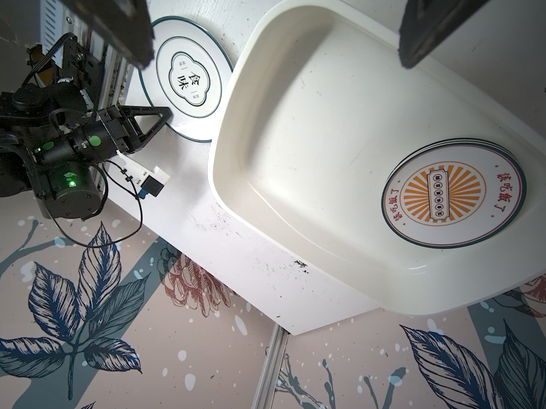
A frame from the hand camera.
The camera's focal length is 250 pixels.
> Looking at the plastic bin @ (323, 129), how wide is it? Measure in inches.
13.1 in
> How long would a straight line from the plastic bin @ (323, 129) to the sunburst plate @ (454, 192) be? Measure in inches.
8.6 in
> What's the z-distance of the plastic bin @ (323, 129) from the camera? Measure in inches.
15.6 in
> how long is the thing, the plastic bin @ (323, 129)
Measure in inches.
18.4 in
